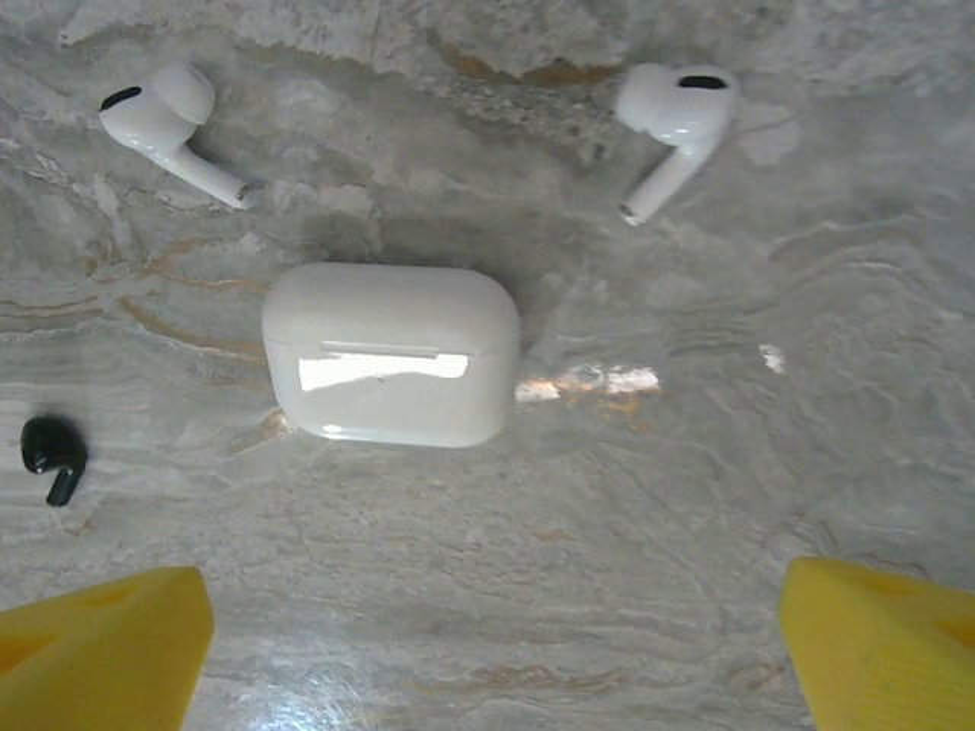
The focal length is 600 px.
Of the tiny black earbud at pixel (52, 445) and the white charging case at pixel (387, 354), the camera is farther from the tiny black earbud.
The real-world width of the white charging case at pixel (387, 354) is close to 57 mm.
